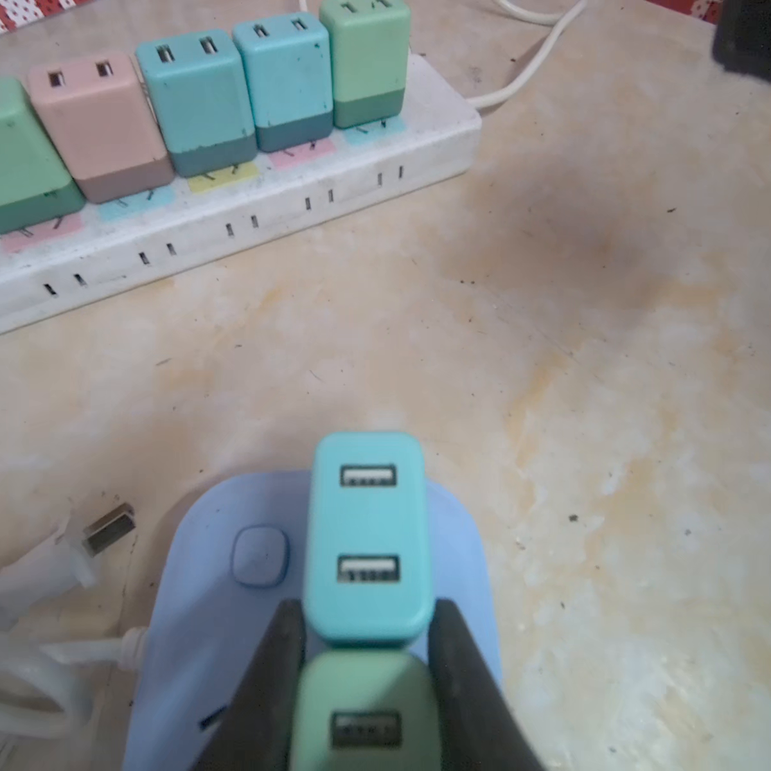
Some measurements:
* **distant one of the mint green plug seen at (366, 714), the pale blue power strip seen at (202, 641):** The pale blue power strip.
* **the teal plug seen at (366, 533) aperture needed:** 24 mm.
* **less depth (the loose wall plug seen at (105, 531) vs the teal plug seen at (366, 533)):** The teal plug.
